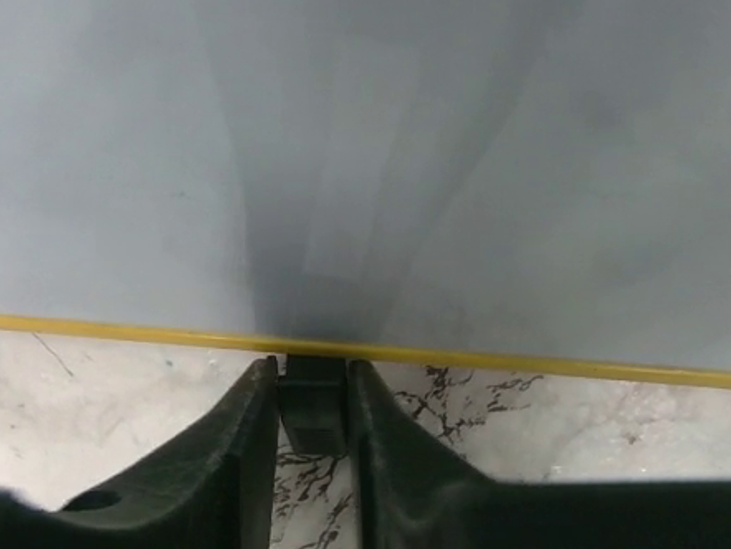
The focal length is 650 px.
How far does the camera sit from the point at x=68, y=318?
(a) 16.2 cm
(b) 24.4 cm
a

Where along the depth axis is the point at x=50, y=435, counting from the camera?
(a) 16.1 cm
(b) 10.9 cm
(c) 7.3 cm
a

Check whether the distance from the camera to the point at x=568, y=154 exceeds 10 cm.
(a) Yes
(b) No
a

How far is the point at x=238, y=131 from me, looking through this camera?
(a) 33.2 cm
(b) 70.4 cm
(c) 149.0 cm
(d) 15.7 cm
d

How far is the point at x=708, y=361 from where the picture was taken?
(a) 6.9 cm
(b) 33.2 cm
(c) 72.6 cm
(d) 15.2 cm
d

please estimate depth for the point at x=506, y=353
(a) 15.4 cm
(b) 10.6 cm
a

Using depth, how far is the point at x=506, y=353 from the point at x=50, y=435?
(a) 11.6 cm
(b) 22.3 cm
a

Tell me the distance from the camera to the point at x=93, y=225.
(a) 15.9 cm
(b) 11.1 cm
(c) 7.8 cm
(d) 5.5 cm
a

